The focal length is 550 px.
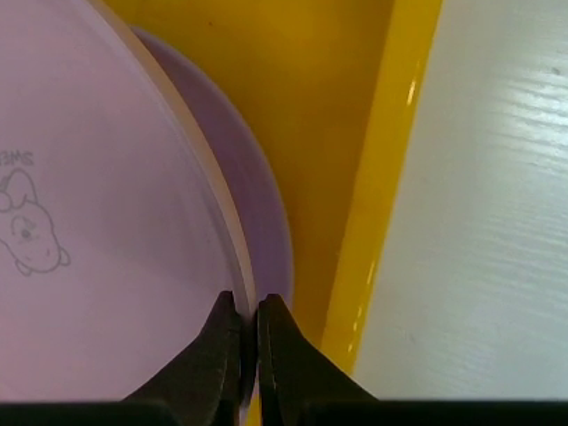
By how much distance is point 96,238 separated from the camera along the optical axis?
0.585 feet

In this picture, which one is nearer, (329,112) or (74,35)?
(74,35)

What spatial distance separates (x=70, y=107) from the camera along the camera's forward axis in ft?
0.525

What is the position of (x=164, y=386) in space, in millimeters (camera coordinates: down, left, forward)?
(27, 18, 83)

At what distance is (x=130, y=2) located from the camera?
22.8cm

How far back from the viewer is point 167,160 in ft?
0.505

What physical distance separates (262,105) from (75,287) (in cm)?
10.0

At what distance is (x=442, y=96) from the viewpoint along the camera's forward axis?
0.202 m

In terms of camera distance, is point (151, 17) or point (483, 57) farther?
point (151, 17)

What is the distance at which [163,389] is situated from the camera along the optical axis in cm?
8.1

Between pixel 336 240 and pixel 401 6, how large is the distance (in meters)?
0.105

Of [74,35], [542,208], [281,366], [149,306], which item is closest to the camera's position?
[281,366]

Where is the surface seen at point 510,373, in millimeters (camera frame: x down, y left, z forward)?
(64, -90, 220)

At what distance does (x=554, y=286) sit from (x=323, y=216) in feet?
0.297

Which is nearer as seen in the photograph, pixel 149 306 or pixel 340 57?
pixel 149 306

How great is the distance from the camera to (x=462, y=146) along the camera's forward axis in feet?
0.670

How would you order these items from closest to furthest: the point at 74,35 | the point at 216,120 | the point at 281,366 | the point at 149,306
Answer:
1. the point at 281,366
2. the point at 74,35
3. the point at 149,306
4. the point at 216,120

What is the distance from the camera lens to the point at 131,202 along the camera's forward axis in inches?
6.58

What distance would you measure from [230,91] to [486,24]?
0.099 m

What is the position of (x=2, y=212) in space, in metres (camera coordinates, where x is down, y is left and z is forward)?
(0.000, 0.100, 0.189)

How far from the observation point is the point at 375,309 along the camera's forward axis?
231 millimetres

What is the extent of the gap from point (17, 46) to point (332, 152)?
0.384 feet

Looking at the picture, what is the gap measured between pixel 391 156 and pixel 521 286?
9.3 centimetres
